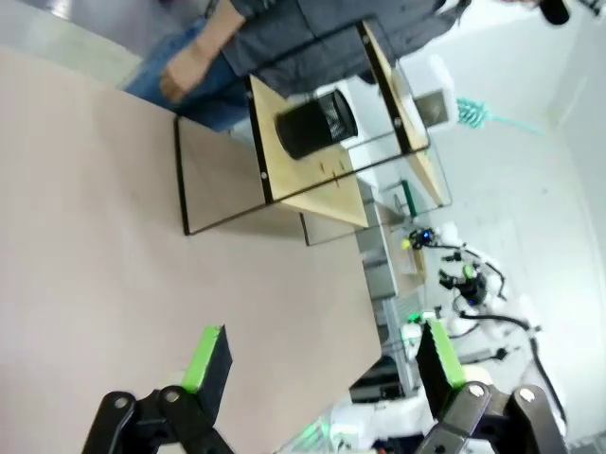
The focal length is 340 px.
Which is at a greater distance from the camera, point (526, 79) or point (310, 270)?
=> Point (526, 79).
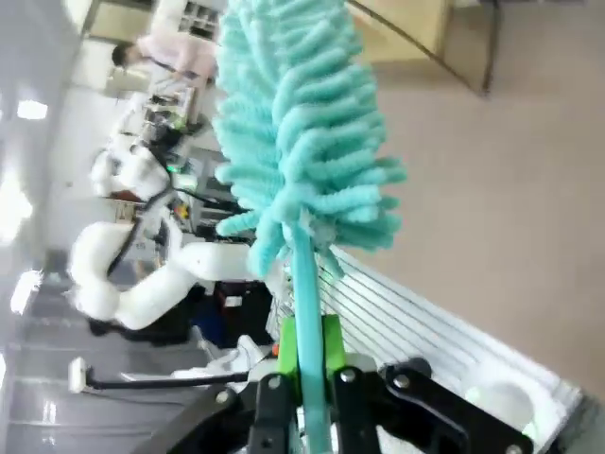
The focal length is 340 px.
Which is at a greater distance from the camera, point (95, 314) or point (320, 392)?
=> Point (95, 314).
